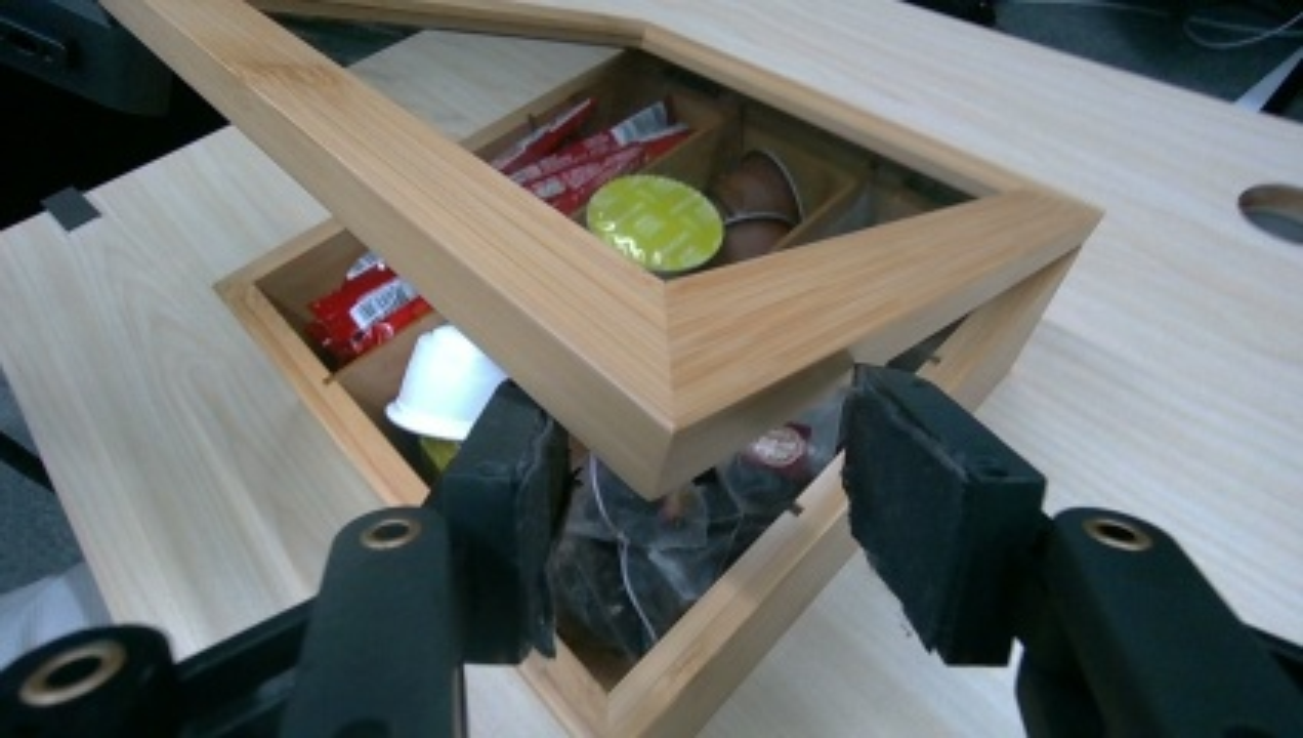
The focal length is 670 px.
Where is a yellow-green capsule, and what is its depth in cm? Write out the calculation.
Location: (656, 222)
Edges: (604, 184), (714, 258)
Apparent size = √((714 - 604)² + (258 - 184)²) = 133 px
Physical size ≈ 5.4 cm
Depth = focal length · physical size / apparent size = 670 · 5.4 / 133 = 27.2 cm
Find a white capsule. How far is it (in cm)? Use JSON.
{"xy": [444, 379], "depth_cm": 21.7}
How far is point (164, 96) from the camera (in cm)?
18.5
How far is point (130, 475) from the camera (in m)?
0.292
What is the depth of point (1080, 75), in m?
0.429
